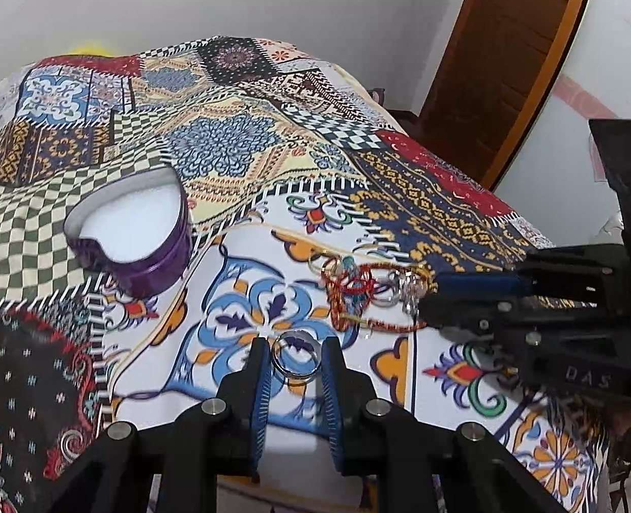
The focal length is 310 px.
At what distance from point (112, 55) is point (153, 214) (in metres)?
1.261

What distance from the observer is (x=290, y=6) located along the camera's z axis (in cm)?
112.8

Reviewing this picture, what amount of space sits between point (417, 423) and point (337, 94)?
2.069 ft

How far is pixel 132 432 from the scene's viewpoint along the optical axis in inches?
2.29

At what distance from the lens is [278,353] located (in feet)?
0.449

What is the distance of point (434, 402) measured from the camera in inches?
4.66

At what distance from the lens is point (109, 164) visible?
0.283 meters

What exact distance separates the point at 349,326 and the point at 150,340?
0.112 meters

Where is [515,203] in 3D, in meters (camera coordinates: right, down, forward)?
(0.829, -0.226, 1.090)

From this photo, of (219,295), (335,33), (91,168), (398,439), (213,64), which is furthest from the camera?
(335,33)

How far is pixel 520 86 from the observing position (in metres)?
1.261

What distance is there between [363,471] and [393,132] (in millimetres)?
434

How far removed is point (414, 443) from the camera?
0.209 ft

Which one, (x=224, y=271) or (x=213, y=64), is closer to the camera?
(x=224, y=271)

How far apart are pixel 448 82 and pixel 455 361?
7.073 ft

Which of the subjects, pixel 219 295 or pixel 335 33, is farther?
pixel 335 33

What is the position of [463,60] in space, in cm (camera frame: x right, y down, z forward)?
(96.6, -126.5, 156.0)

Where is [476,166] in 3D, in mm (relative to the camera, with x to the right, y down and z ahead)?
(986, -554, 1684)

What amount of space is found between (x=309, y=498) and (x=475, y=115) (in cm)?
205.1

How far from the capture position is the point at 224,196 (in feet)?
0.824

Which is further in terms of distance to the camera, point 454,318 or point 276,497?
point 454,318

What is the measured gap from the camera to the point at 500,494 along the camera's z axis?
0.146 ft

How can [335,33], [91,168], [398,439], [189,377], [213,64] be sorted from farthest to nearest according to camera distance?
[335,33]
[213,64]
[91,168]
[189,377]
[398,439]
